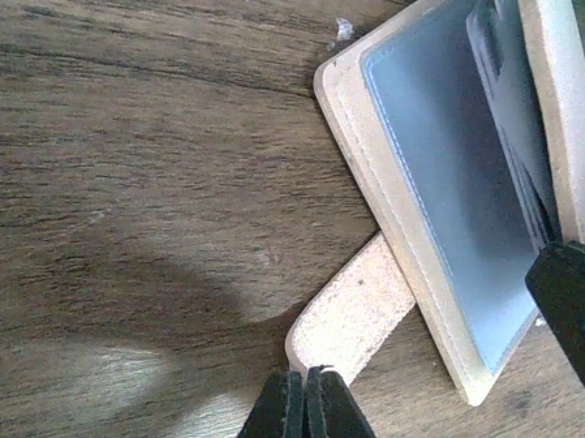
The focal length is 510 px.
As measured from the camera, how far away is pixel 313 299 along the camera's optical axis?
0.115 metres

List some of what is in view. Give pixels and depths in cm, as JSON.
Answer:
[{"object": "card holder", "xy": [454, 175], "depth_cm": 12.3}]

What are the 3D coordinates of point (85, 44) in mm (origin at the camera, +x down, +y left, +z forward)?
(-29, 35, 85)

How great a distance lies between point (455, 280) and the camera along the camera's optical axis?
127 millimetres

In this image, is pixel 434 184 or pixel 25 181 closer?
pixel 25 181

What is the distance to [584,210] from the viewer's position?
10.9cm

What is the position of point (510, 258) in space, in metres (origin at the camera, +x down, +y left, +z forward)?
(0.011, -0.061, 0.141)

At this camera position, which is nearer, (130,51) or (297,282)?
(130,51)

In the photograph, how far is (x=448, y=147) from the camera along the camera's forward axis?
0.122 metres

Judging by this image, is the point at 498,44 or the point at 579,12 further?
the point at 579,12

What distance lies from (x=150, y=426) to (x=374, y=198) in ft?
0.220

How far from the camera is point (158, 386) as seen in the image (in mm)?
97

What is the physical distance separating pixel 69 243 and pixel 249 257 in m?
0.035

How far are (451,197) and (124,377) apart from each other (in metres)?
0.083

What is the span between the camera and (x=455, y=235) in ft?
0.411

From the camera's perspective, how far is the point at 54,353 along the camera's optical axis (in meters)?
0.086

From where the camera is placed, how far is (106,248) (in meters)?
0.089
